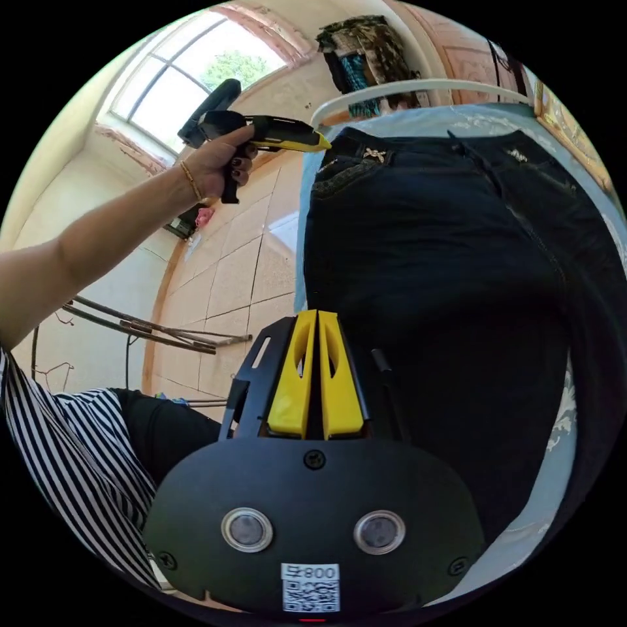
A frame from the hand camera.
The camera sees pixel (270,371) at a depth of 8 cm.
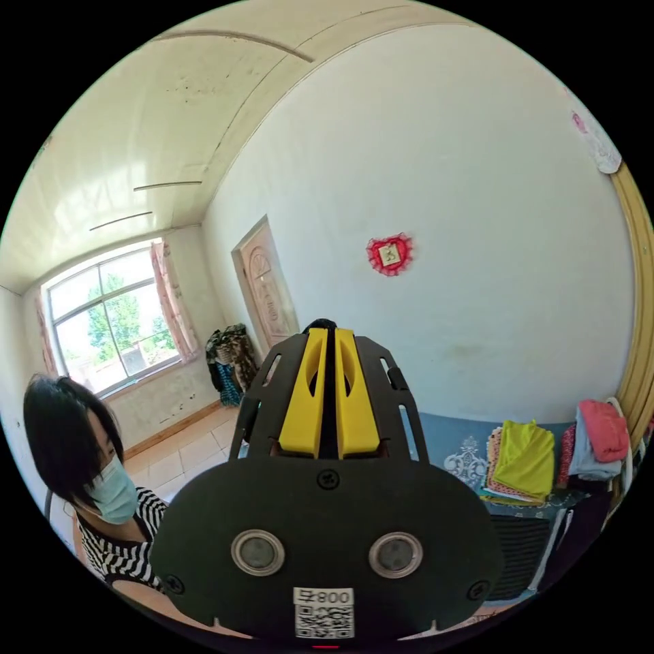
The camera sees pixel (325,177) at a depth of 111 cm.
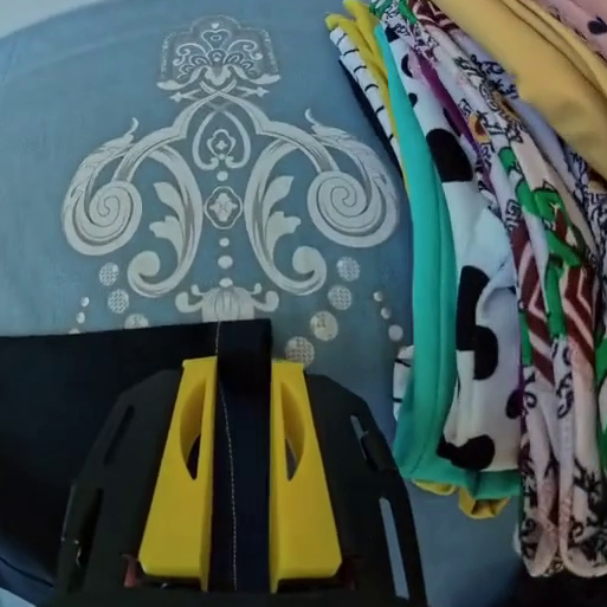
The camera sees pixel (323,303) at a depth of 22 cm.
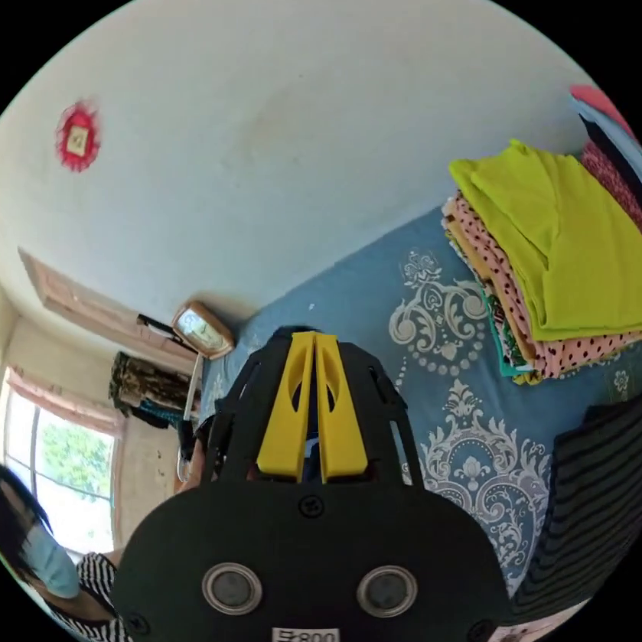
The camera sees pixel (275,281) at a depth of 91 cm.
